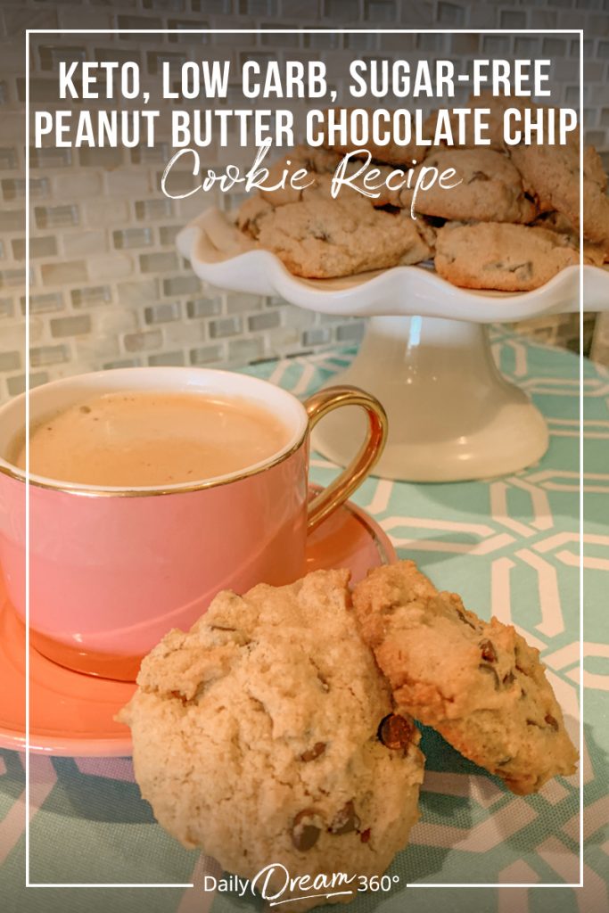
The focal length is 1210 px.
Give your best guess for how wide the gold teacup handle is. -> 2.5 centimetres
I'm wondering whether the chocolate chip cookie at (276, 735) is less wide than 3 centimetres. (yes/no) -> no
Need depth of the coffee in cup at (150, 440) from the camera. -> 38.0 centimetres
